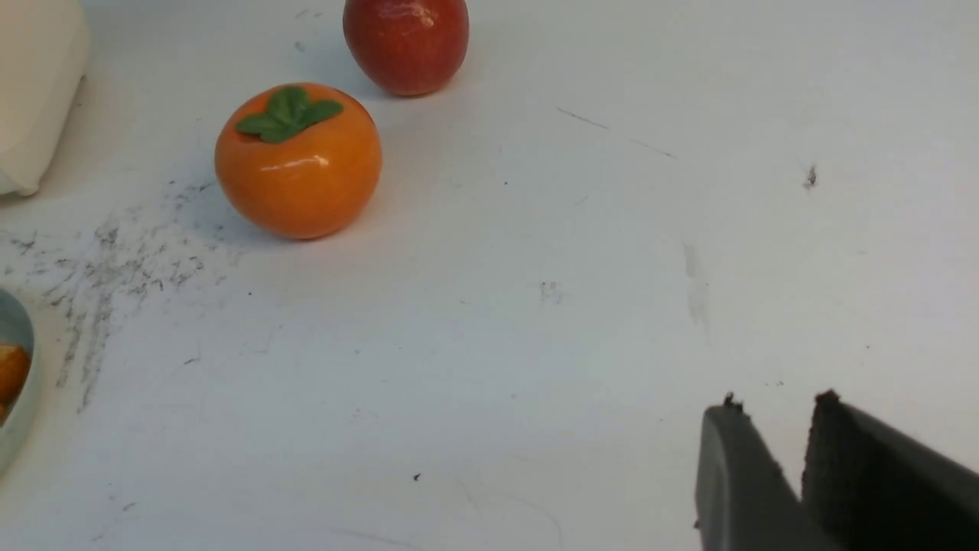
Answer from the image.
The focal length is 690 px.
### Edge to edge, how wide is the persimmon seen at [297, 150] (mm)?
Best guess: 80 mm.

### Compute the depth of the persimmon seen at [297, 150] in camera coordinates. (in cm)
33.0 cm, roughly.

